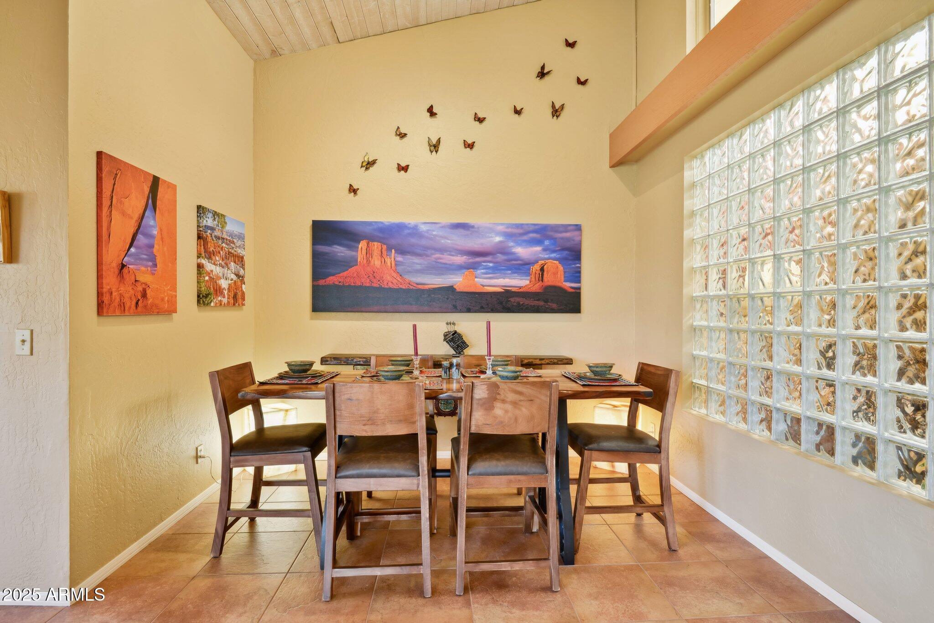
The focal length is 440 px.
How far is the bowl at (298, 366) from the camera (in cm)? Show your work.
Edges: (285, 364), (314, 363)
True size ~ 17.2 cm
Size in pixels = sqrt((314 - 285)**2 + (364 - 363)**2) = 29 px
Depth = focal length * true size / size in pixels = 440 * 17.2 / 29 = 261.0 cm
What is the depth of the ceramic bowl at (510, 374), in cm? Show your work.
Edges: (493, 368), (524, 368)
True size ~ 17.4 cm
Size in pixels = 524 - 493 = 31 px
Depth = focal length * true size / size in pixels = 440 * 17.4 / 31 = 247.0 cm
